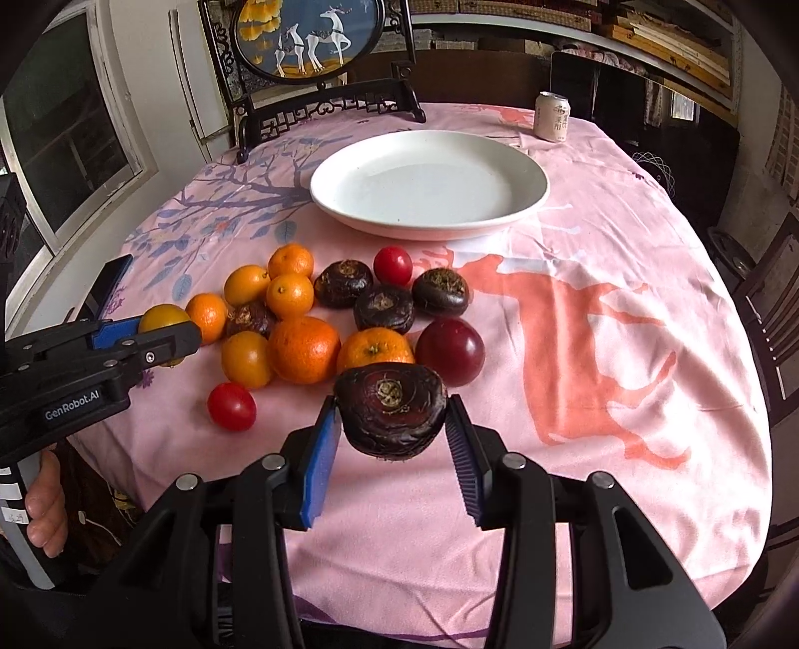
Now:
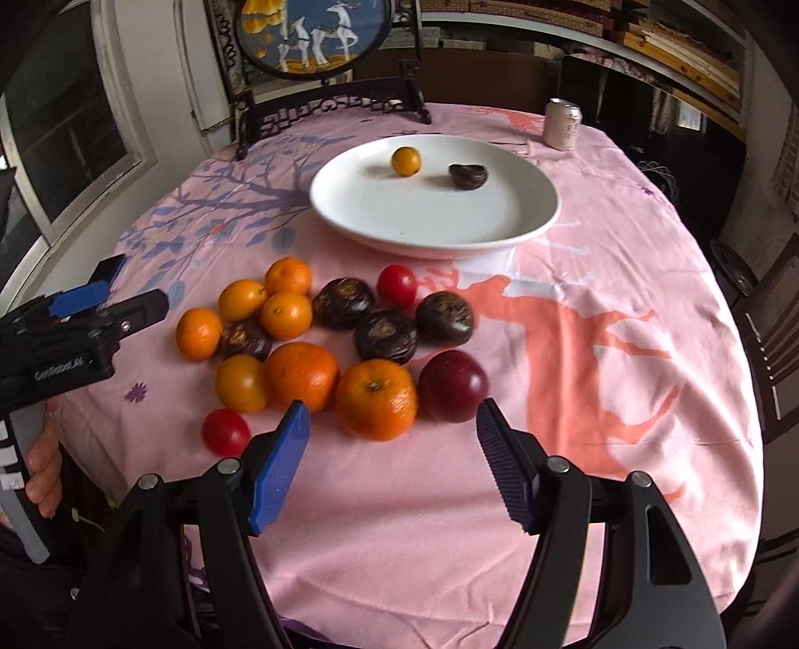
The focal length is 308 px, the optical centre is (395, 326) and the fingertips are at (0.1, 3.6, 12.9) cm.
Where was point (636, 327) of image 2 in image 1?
[629, 297]
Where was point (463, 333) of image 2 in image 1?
[459, 304]
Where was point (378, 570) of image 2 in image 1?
[379, 536]
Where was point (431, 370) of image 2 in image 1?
[428, 336]
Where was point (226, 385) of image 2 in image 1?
[231, 360]
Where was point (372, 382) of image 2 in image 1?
[371, 346]
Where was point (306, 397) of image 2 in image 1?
[308, 364]
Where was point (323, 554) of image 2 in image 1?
[324, 520]
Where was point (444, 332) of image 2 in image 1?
[440, 303]
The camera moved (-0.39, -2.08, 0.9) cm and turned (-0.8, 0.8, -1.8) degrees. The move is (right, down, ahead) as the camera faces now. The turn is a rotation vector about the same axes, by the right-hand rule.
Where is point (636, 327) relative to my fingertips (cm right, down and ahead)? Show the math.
Same point in image 1: (629, 297)
Lens distortion: too large to triangulate
Depth by eye ≈ 18.6 cm
Right of the camera ≈ 18.8 cm
Down from the camera ≈ 0.1 cm
Offset = (right, down, depth) - fingertips = (18.8, 0.1, 18.6) - (0.1, 3.6, 12.9) = (18.7, -3.5, 5.7) cm
Between the fingers? no
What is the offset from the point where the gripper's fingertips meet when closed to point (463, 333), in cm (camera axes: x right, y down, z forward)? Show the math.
Same point in image 1: (459, 304)
Lens distortion: small
Corrected for the turn = (459, 304) rotated by (0.8, -0.8, 1.8) degrees = (455, 302)
Disparity in y = 302 - 333 = -31 px
Pixels from centre = 302 - 326 = -24 px
Depth = (focal length · move down - pixels from centre · move ahead) / disparity = (308 · (-2.08) - (-24) · 0.9) / (-31) = (-640.64 - (-21.6)) / (-31) = -619.04 / (-31) = 20.0 cm
Right of the camera = (x - centre x) · depth / focal length = (463 - 395) · 20.0 / 308 = 4.4 cm
Down from the camera = (y - centre y) · depth / focal length = (333 - 326) · 20.0 / 308 = 0.5 cm
Offset = (right, down, depth) - fingertips = (4.4, 0.5, 20.0) - (0.1, 3.6, 12.9) = (4.3, -3.1, 7.1) cm
Between the fingers? no
